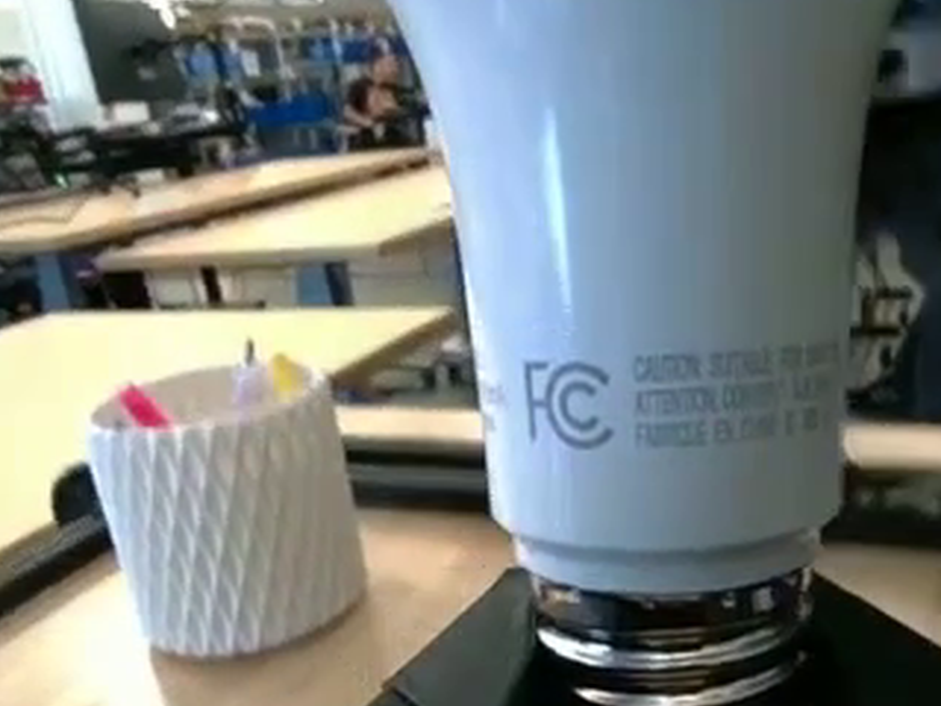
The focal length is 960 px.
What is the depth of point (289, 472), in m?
0.45
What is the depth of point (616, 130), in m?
0.07
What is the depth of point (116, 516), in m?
0.45
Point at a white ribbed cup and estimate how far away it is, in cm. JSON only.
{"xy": [222, 486], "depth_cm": 43.3}
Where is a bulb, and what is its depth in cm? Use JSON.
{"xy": [648, 39], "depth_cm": 7.0}
